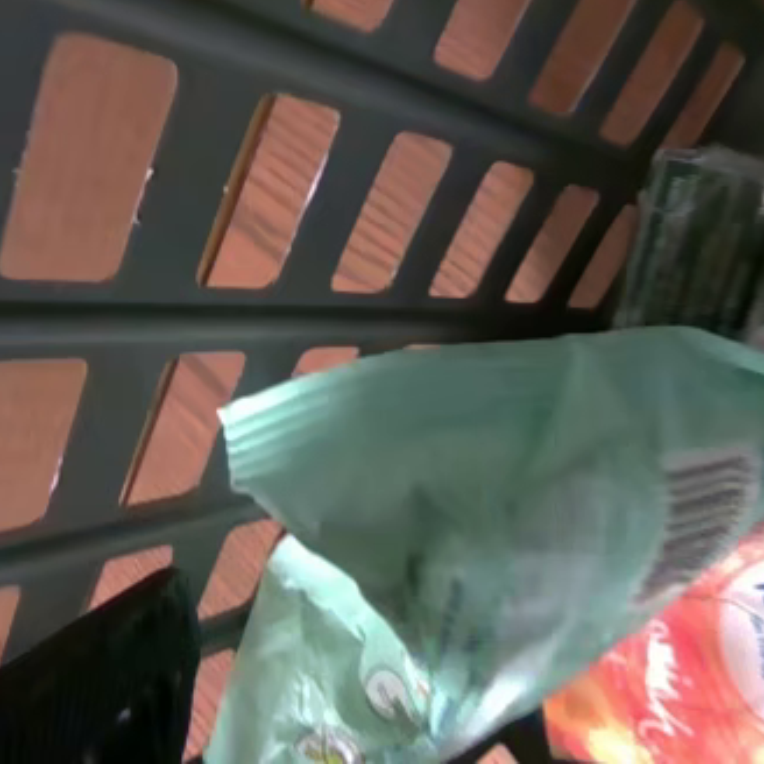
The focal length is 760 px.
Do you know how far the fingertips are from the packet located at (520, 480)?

2.0 centimetres.

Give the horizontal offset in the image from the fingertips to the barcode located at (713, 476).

Right by 3.0 centimetres.

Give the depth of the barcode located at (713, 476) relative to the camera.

9.5 centimetres.

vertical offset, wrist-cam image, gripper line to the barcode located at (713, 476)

Up by 1.5 centimetres.

